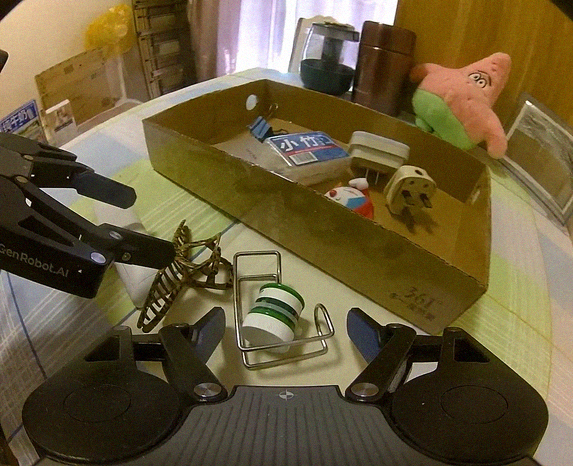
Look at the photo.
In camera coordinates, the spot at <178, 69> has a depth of one hundred eighty centimetres.
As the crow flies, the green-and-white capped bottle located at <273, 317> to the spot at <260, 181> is nine centimetres.
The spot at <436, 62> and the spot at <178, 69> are two hundred nineteen centimetres apart.
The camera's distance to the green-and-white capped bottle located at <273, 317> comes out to fifteen centimetres.
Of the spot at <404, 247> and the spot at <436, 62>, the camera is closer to the spot at <404, 247>.
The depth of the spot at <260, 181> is eighteen centimetres.
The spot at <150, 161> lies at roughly twenty-seven centimetres from the camera.
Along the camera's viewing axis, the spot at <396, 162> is twenty-six centimetres out.
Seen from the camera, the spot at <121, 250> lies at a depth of twelve centimetres.
